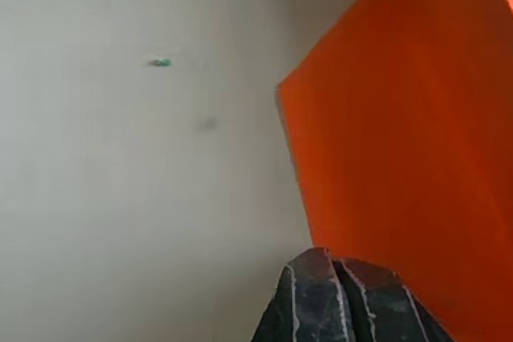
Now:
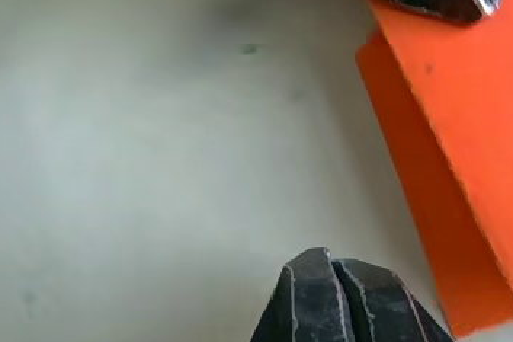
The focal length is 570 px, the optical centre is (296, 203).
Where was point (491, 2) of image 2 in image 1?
moved
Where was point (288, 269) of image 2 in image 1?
on the gripper
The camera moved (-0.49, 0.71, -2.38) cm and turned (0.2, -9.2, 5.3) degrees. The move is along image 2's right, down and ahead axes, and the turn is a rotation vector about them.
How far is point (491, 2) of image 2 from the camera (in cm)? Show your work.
Same point in image 1: it moved, so can't triangulate
Estimated depth ≈ 12.5 cm
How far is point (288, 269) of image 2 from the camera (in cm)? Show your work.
Same point in image 1: it moves with the camera, so can't triangulate
Estimated depth ≈ 8.2 cm
